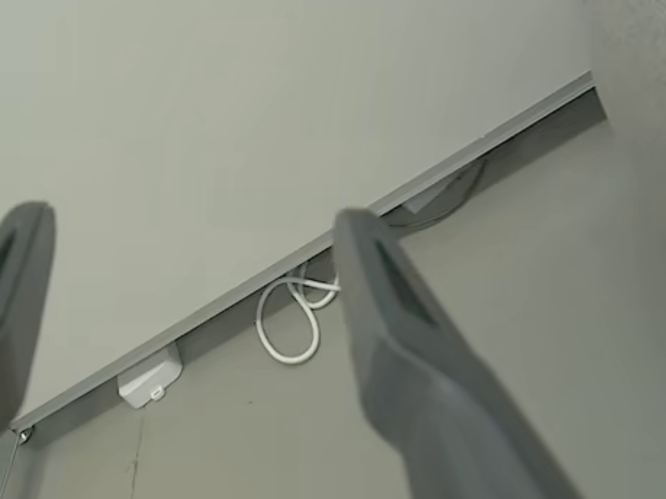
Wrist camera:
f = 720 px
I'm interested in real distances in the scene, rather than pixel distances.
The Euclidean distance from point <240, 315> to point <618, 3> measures 27in.
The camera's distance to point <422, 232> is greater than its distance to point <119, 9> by 9in.
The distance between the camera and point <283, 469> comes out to 30in.
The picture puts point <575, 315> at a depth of 28in.
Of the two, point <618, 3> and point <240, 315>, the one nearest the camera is point <618, 3>.
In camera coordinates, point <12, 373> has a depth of 3in.
